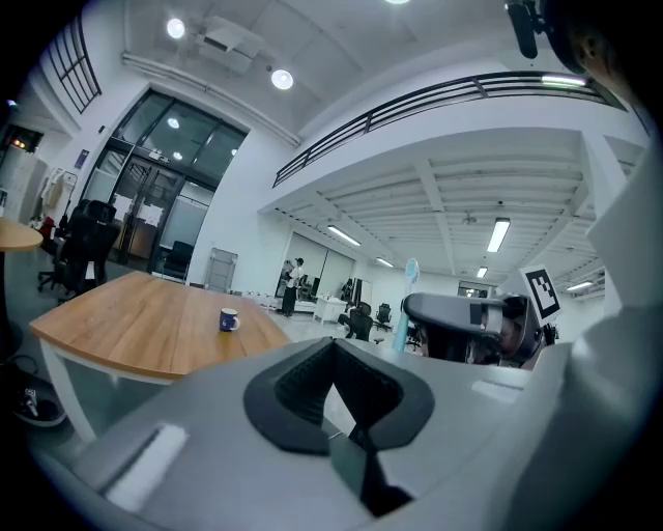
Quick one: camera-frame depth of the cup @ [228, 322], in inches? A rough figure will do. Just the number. 23
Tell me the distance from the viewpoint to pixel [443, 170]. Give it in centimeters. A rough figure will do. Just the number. 142
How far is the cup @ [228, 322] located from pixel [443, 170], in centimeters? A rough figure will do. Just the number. 236
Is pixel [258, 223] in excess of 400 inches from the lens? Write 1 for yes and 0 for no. 0
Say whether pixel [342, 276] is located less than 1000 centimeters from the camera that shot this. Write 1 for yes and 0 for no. 1
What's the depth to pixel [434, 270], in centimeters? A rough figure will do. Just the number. 512
